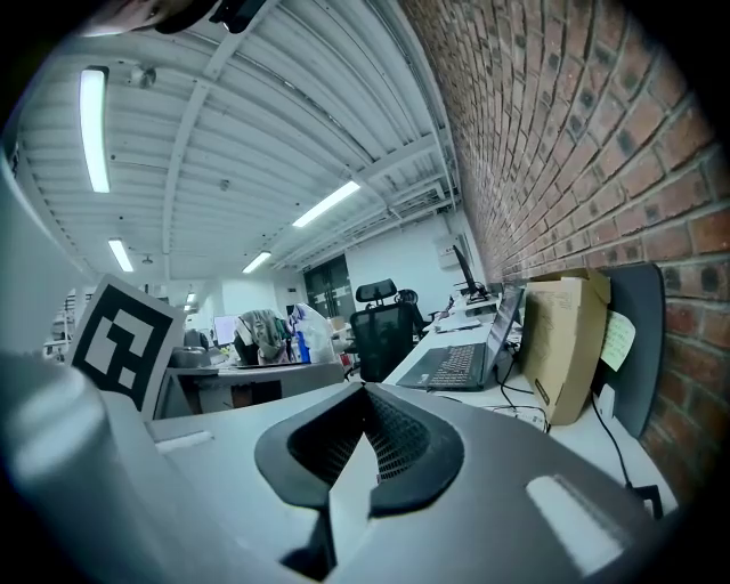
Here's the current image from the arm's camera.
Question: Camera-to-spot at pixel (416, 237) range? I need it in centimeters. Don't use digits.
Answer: Two hundred ninety-three centimetres

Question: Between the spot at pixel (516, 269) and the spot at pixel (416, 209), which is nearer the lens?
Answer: The spot at pixel (516, 269)

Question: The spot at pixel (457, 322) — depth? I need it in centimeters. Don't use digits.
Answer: One hundred nine centimetres

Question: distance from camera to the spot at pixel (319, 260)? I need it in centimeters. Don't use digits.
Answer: Three hundred sixty-seven centimetres

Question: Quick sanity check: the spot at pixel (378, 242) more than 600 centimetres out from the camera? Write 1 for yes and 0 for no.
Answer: 0

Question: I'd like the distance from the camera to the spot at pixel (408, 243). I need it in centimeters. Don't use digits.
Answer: Three hundred one centimetres

